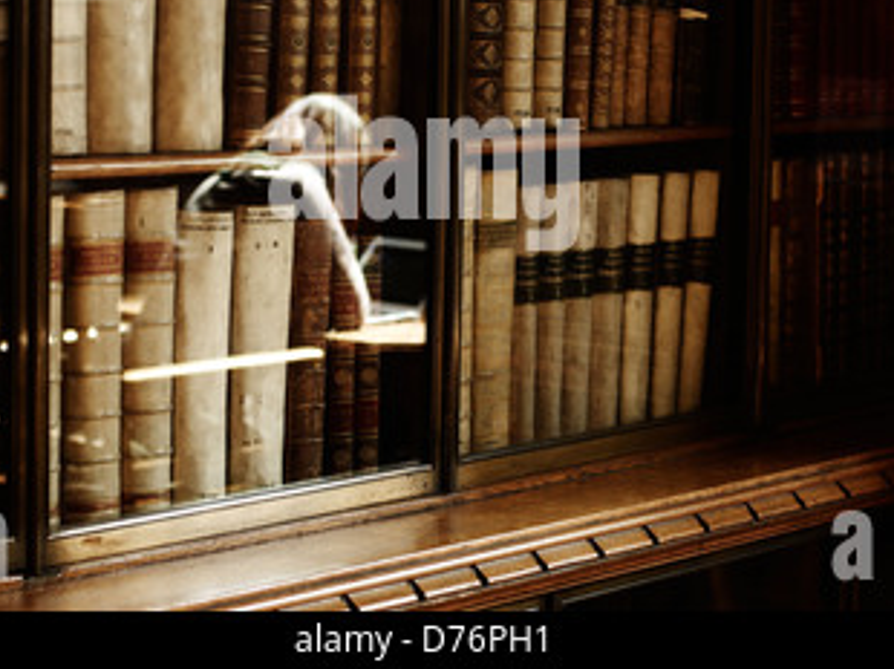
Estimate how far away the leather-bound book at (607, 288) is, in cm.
226.6
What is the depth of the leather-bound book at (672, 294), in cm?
232.2
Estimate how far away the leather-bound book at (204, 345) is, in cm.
193.2
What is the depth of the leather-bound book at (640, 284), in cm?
229.7
